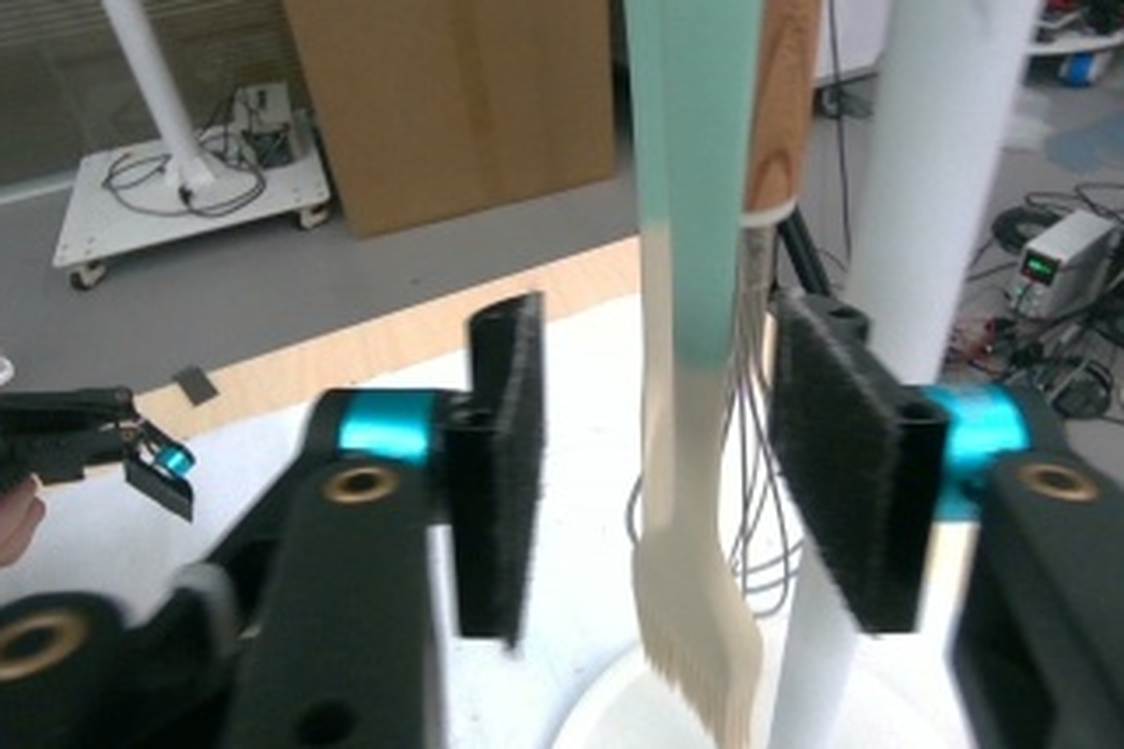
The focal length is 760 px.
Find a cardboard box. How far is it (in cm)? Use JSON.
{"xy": [442, 5], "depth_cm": 169.9}
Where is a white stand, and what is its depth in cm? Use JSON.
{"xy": [110, 229], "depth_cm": 192.1}
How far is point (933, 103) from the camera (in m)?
0.11
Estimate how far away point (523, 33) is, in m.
1.80
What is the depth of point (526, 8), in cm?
177.5
